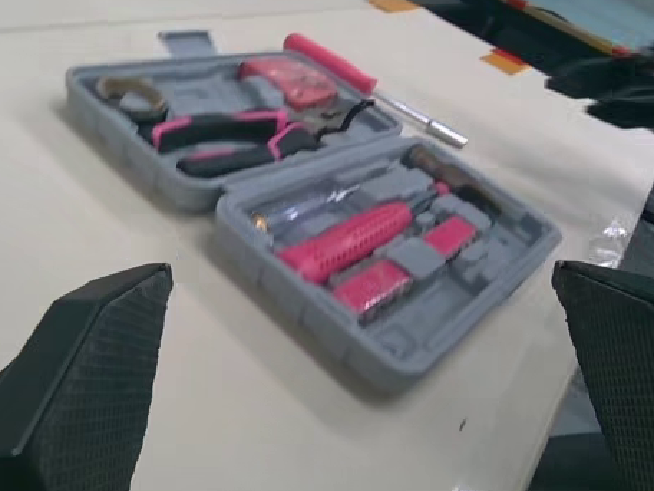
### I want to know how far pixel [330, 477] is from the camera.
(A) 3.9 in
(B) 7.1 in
B

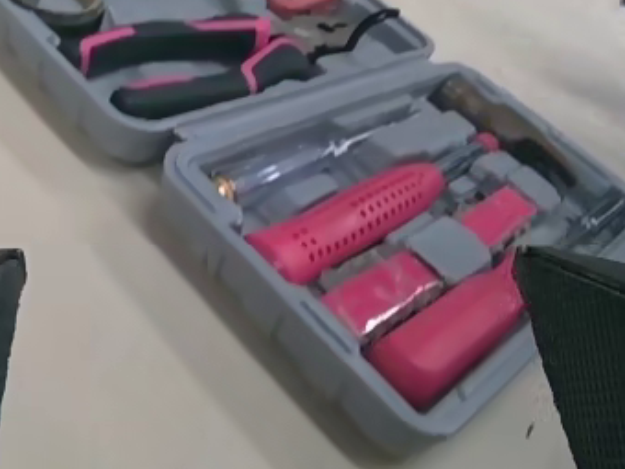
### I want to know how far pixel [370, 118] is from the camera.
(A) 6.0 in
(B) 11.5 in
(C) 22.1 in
B

